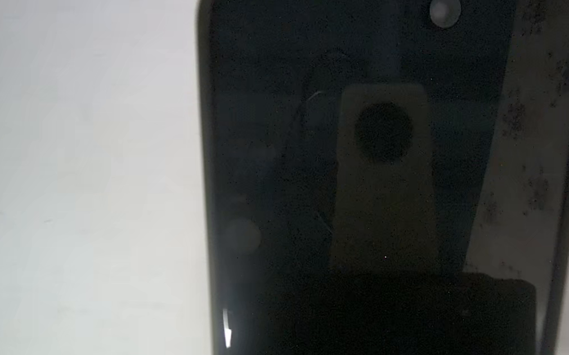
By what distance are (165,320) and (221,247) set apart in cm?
10.4

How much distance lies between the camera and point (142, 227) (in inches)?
6.95

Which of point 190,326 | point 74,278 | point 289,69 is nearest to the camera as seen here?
point 289,69

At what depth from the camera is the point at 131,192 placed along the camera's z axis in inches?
7.08

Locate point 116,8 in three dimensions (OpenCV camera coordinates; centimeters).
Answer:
(-6.7, -6.6, 19.0)

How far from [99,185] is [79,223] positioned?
1.9cm

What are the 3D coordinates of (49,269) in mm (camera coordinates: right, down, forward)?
(-101, 41, 194)

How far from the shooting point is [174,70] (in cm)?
17.6

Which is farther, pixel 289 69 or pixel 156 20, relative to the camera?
pixel 156 20

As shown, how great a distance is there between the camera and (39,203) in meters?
0.199

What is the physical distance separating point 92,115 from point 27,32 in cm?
5.1

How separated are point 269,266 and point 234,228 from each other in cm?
1.0

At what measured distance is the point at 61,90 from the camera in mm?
199

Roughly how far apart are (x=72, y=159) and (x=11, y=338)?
3.29 inches

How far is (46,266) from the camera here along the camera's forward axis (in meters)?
0.195

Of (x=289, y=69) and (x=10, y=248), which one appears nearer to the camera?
(x=289, y=69)

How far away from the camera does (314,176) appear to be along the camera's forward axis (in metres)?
0.077

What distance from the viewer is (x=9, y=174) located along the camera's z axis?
207 millimetres

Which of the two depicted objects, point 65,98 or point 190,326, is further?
point 65,98

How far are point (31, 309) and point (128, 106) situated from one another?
9.8 cm

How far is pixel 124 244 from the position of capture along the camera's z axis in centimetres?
17.9

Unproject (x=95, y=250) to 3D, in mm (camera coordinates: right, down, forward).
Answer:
(-78, 31, 185)

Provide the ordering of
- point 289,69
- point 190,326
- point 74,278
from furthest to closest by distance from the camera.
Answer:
point 74,278, point 190,326, point 289,69
